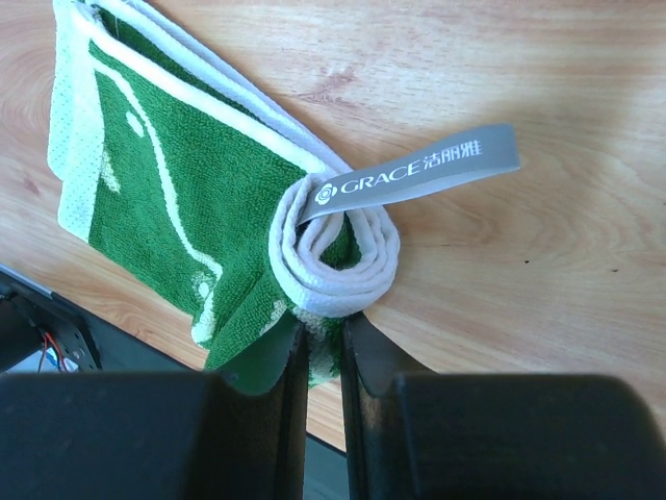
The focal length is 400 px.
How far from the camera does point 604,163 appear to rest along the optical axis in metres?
0.102

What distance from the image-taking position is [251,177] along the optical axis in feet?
0.488

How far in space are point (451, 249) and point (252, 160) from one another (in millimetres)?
77

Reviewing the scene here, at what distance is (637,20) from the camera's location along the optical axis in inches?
3.41

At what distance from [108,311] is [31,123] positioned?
5.93 inches

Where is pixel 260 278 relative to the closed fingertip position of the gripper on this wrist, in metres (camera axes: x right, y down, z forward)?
(-0.027, -0.008, 0.016)

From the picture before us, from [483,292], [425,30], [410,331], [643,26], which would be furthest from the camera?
[410,331]

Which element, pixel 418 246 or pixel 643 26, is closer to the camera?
pixel 643 26

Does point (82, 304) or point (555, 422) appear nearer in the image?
point (555, 422)

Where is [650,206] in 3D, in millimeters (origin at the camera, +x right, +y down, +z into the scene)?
(82, -11, 101)

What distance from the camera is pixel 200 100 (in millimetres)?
143

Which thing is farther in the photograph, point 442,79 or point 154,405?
point 442,79

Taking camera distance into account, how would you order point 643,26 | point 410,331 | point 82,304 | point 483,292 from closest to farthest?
point 643,26 < point 483,292 < point 410,331 < point 82,304

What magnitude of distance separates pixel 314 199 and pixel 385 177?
26 millimetres

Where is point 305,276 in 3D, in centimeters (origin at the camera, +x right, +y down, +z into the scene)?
(-0.7, 0.8, 12.0)

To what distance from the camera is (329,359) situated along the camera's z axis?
13.7 cm

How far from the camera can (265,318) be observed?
159 millimetres

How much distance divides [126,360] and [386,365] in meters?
0.334

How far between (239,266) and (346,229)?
58mm

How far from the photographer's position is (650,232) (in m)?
0.104

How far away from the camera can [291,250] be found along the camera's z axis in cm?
12.3

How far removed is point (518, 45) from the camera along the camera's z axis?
0.327 feet

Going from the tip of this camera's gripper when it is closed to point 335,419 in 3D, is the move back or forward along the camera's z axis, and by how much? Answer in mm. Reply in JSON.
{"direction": "forward", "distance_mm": 76}

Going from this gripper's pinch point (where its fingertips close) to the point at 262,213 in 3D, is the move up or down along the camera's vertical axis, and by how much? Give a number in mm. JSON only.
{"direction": "up", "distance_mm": 34}

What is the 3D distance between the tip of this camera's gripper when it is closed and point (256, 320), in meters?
0.031

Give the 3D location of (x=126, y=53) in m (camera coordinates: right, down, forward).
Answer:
(-0.074, -0.071, 0.146)
